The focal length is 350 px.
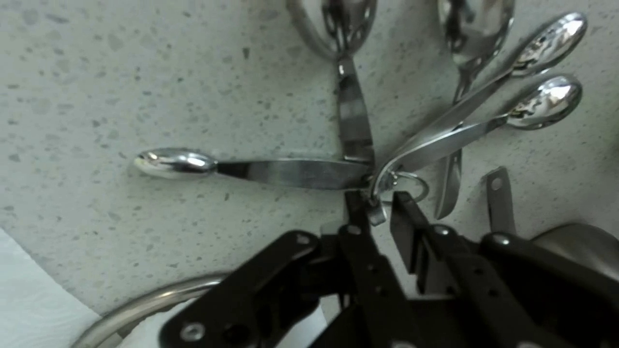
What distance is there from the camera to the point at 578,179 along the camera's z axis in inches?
10.71

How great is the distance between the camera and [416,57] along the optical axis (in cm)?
14.3

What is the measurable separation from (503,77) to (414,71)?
0.049 m

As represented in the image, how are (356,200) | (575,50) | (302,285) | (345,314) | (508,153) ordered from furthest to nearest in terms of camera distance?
1. (508,153)
2. (575,50)
3. (356,200)
4. (302,285)
5. (345,314)

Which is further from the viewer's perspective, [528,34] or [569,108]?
[569,108]

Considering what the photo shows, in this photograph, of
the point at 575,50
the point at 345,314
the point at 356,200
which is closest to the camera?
the point at 345,314

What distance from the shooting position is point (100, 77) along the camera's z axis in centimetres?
10.5

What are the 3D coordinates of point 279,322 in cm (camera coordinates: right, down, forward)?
(-1.0, 4.4, 10.7)

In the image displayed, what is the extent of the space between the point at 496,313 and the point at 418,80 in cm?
10.2

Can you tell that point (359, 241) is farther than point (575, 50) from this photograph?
No

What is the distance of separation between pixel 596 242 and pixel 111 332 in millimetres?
363

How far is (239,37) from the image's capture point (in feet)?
0.369

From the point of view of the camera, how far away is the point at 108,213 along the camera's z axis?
0.441 ft

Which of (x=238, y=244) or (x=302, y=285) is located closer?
(x=302, y=285)

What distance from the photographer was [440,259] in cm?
10.8

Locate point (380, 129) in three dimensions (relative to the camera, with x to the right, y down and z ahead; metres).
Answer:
(0.031, -0.021, 0.161)

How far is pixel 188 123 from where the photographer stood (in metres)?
0.124

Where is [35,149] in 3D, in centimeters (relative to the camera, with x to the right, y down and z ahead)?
(-8.6, -0.8, 11.0)

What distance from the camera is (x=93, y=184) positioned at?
0.125 meters

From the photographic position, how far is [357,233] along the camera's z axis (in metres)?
0.124

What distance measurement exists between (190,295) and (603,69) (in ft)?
0.822

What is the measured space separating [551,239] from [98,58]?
34.7 cm

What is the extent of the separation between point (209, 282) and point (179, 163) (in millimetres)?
75
